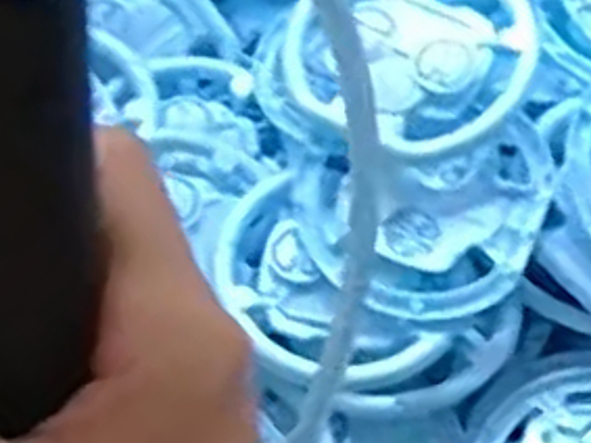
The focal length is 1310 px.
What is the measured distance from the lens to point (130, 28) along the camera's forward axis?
0.605 metres

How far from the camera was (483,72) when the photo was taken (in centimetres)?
54.7

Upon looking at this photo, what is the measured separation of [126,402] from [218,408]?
0.017m

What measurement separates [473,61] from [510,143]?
0.039m

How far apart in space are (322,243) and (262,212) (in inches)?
1.31

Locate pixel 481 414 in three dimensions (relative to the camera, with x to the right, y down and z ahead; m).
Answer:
(0.079, 0.082, 0.552)

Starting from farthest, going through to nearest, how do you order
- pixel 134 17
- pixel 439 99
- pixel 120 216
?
pixel 134 17 → pixel 439 99 → pixel 120 216

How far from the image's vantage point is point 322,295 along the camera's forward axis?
0.535 metres

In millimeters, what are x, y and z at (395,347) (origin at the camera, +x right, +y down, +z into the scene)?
(40, 50, 521)

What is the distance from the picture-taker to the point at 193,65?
23.75 inches

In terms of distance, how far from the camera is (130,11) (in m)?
0.607

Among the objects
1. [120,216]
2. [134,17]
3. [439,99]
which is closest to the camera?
[120,216]

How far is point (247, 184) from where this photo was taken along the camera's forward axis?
0.568m

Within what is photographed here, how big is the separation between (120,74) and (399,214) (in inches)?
5.79

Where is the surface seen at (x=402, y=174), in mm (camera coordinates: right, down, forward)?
(43, -19, 534)

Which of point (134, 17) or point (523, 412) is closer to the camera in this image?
point (523, 412)

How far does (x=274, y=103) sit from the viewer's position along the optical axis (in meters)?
0.591

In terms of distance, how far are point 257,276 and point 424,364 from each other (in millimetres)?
78

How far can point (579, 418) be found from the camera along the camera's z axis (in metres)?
0.540

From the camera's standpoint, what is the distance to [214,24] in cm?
61.5

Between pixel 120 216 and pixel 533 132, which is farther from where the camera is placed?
pixel 533 132

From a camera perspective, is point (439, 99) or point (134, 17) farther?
point (134, 17)

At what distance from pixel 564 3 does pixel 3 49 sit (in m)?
0.431
